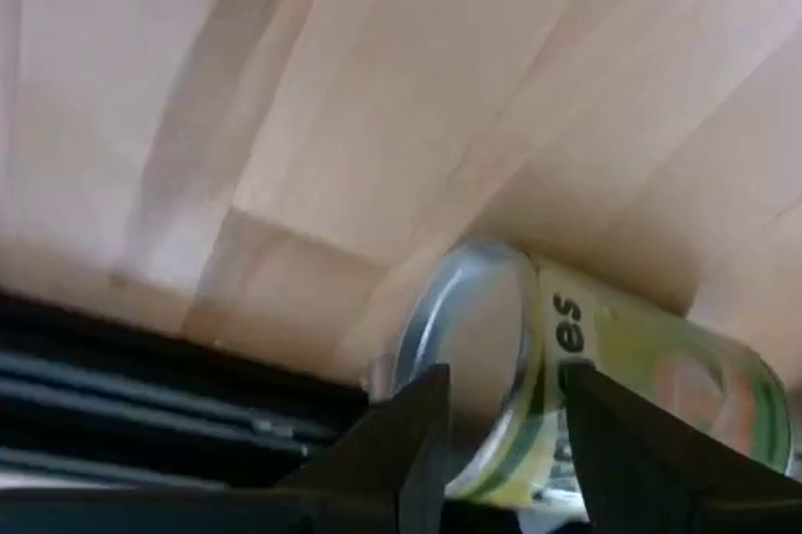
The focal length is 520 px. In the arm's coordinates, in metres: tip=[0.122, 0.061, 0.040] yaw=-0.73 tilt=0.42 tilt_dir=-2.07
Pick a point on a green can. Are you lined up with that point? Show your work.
Green can: pixel (512, 314)
Spot straight below the gripper: (505, 379)
Offset right in the picture ~ 0.006 m
Offset up in the picture ~ -0.002 m
Picture right, in the arm's axes = (cos(yaw), sin(yaw)) = (cos(-0.73), sin(-0.73)) = (0.745, -0.667)
Picture up, in the arm's axes = (-sin(yaw), cos(yaw)) = (0.667, 0.745)
Move = offset right * picture right + offset up * picture up = 0.006 * (0.745, -0.667) + (-0.002) * (0.667, 0.745) = (0.003, -0.005) m
New position = tip + move = (0.122, 0.061) + (0.003, -0.005) = (0.125, 0.056) m
Length of the move = sqrt(0.003**2 + (-0.005)**2) = 0.006 m
Lined up (within 0.02 m)? 0.006 < 0.02, so yes
